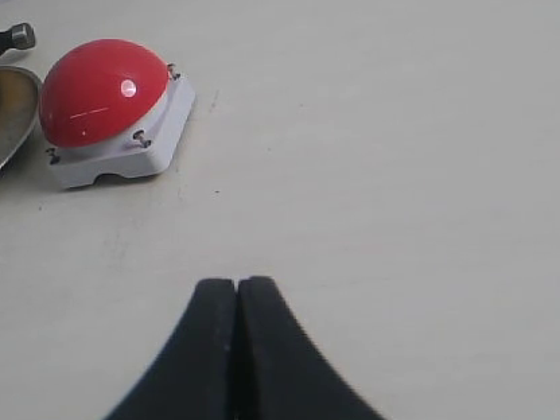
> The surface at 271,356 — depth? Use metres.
roughly 0.091m
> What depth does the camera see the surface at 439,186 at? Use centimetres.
roughly 34.9cm
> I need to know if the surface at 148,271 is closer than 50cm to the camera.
yes
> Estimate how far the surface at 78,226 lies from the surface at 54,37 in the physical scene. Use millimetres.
roughly 291mm
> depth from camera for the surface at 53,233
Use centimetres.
roughly 42.5cm
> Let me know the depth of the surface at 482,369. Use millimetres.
roughly 281mm
